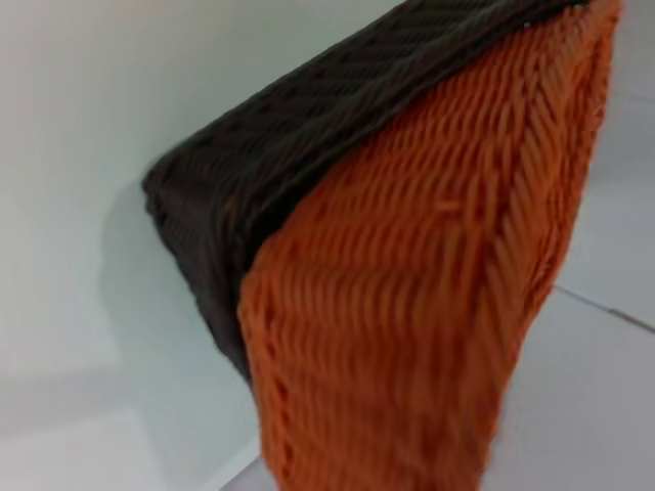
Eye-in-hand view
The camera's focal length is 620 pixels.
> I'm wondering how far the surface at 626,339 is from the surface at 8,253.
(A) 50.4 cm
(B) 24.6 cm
A
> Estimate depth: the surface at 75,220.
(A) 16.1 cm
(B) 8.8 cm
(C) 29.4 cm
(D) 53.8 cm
C
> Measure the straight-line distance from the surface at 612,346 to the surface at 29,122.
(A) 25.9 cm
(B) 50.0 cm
B
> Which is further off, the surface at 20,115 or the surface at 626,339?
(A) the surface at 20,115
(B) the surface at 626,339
B
